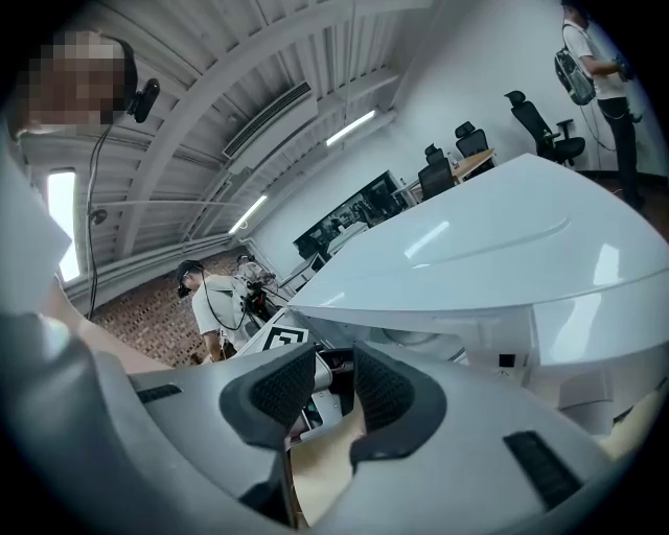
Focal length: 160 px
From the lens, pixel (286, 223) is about 4.28m away.
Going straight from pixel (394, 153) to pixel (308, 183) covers 2.37m.
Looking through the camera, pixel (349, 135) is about 3.10m away.
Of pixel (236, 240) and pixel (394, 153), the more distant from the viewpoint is pixel (236, 240).
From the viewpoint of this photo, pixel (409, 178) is 3.54m away.
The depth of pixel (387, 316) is 0.14m.
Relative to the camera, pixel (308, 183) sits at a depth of 3.86m.
